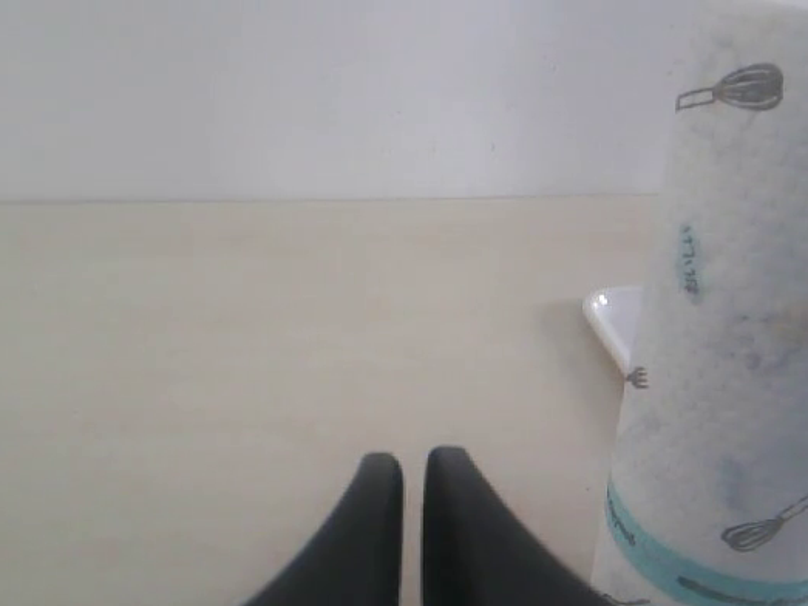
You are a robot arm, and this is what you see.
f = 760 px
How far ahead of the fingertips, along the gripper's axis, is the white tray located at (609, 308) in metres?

0.38

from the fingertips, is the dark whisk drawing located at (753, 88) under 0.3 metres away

yep

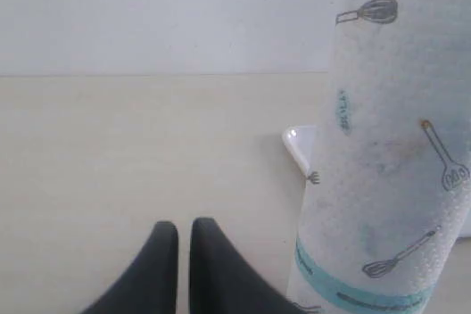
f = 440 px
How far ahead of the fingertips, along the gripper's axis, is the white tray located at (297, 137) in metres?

0.38

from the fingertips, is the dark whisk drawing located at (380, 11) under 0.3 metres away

yep

